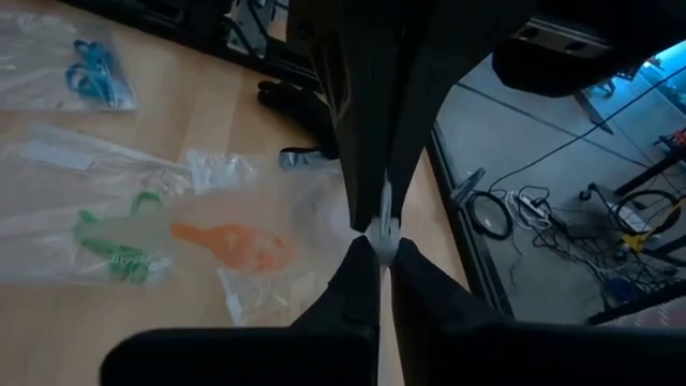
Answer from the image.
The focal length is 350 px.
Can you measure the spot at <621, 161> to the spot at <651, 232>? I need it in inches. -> 78 inches
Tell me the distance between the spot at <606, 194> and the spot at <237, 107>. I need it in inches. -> 108 inches
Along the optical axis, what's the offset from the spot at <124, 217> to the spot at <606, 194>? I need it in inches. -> 83 inches
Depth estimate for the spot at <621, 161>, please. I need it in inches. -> 135 inches
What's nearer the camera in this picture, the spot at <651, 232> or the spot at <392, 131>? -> the spot at <392, 131>
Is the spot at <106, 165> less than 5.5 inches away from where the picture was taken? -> nope
